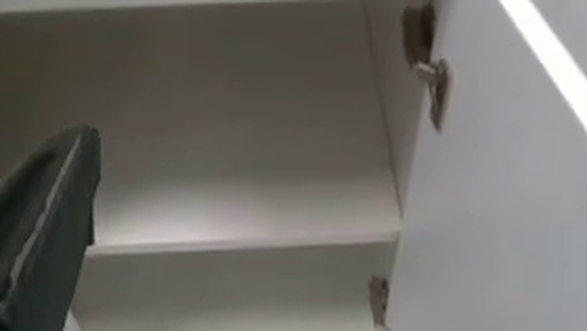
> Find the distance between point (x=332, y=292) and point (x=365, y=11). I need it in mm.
~390 millimeters
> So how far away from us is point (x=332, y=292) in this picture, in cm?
The camera is 97.2 centimeters from point (x=332, y=292).
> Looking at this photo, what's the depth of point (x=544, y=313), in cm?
Around 43.1 centimeters.
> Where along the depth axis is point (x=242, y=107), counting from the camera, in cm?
Estimated at 81.8 centimeters.
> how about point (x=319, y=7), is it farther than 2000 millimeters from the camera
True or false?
false
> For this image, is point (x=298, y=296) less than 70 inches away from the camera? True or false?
true
